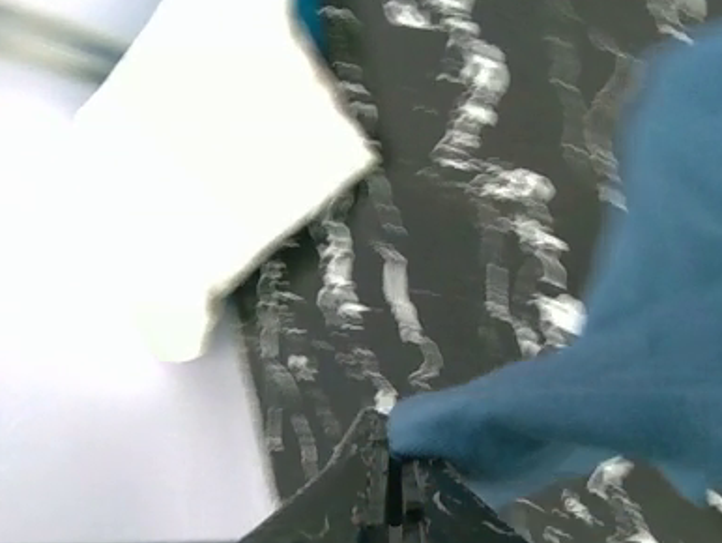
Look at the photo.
Input: Judging from the image, how far is the spot at pixel (171, 444) from the spot at pixel (584, 130)? Answer in inches.
Output: About 13.6 inches apart.
Input: Work out which of the spot at pixel (75, 193) and the spot at pixel (511, 253) is closer to the camera.
Output: Pretty sure it's the spot at pixel (511, 253).
Input: Depth to the spot at pixel (584, 130), please. Answer in inches.
Output: It's 13.5 inches away.
